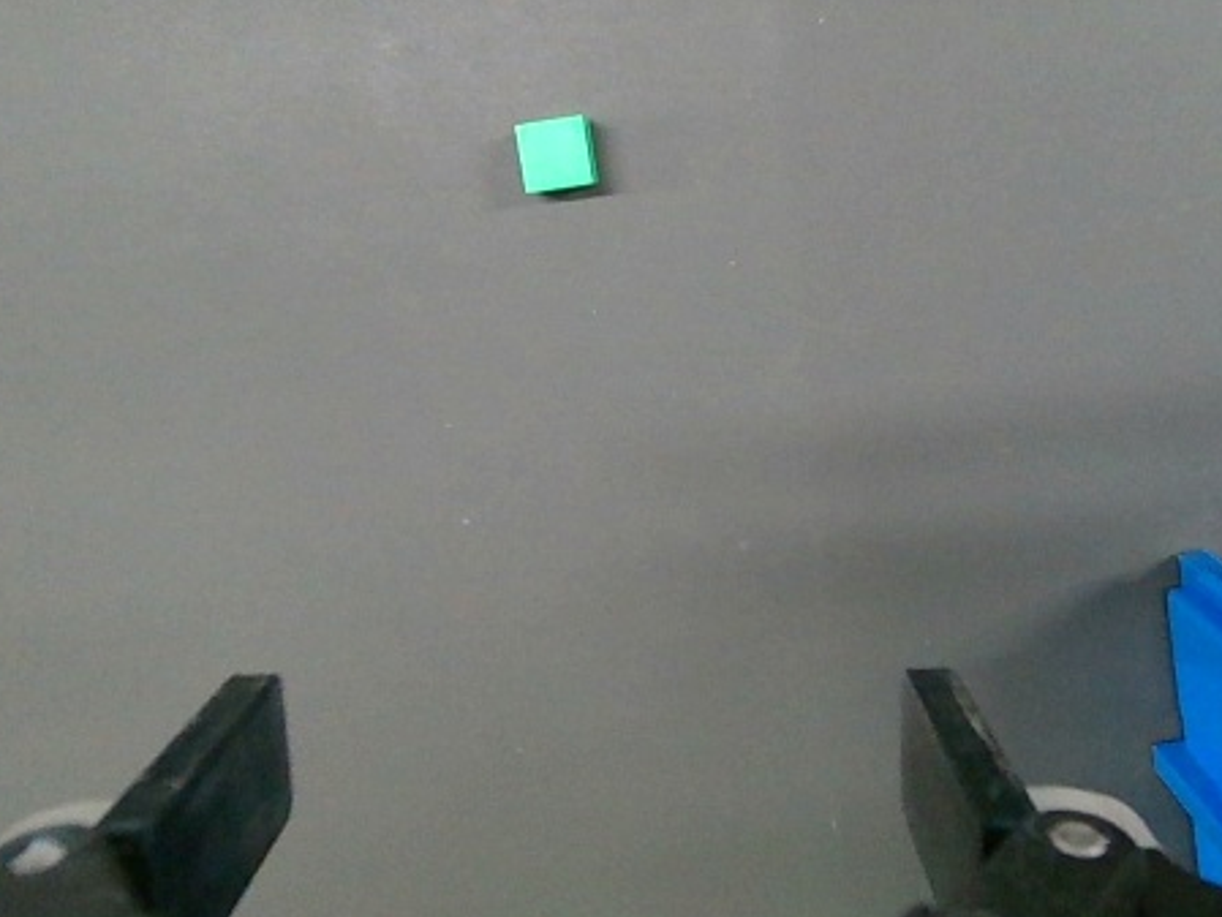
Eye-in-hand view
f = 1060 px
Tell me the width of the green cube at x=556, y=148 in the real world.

about 37 mm

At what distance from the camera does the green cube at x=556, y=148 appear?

about 546 mm

